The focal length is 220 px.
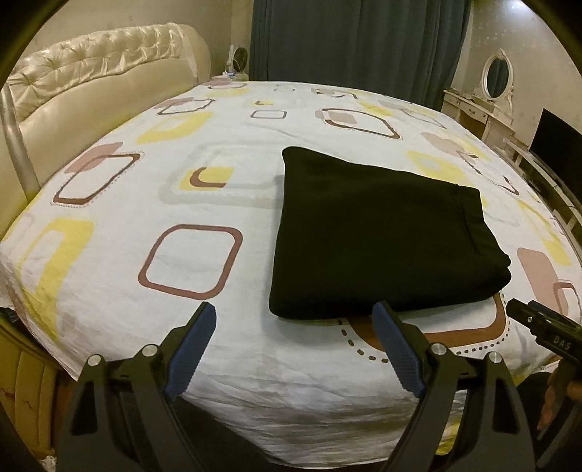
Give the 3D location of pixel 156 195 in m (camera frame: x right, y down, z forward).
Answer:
(-0.220, -0.072, 0.303)

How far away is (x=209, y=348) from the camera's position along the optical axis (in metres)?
0.161

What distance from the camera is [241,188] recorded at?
318 mm

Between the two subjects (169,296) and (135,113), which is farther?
(135,113)

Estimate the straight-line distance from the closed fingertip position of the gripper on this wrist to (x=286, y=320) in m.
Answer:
0.065

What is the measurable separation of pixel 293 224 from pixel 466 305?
22.6 cm

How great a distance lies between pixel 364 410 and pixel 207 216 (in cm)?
27.7

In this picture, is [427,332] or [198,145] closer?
[427,332]

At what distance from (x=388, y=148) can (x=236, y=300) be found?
1.642 ft

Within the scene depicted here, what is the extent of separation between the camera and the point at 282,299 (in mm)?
168

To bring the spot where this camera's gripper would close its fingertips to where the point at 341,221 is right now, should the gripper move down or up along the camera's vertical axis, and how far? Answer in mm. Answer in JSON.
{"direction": "up", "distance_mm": 53}

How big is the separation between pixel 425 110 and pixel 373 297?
1.559 metres

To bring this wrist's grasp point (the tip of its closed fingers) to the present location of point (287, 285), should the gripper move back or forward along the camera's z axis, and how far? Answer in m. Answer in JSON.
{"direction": "forward", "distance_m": 0.038}

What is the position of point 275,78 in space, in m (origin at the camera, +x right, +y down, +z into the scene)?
(-0.233, -2.151, 2.351)

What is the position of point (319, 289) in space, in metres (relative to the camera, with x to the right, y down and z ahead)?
(0.020, 0.037, 0.166)

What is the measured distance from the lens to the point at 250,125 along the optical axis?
0.525 meters

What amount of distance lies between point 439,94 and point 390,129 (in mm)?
2793

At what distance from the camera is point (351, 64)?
206.9cm

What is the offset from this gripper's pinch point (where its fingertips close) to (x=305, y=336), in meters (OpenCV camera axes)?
(0.011, 0.047, 0.044)

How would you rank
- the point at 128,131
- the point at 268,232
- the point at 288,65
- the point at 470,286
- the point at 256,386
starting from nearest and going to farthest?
the point at 256,386
the point at 470,286
the point at 268,232
the point at 128,131
the point at 288,65

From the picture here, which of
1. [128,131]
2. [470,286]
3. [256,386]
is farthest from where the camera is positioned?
[128,131]

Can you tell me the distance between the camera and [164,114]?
671 mm

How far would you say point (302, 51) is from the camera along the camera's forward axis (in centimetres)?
203.2

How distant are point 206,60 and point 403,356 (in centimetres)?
201.3

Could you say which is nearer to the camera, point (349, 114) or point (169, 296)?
point (169, 296)

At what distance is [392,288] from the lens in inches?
6.70

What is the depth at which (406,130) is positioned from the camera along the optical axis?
0.630 m
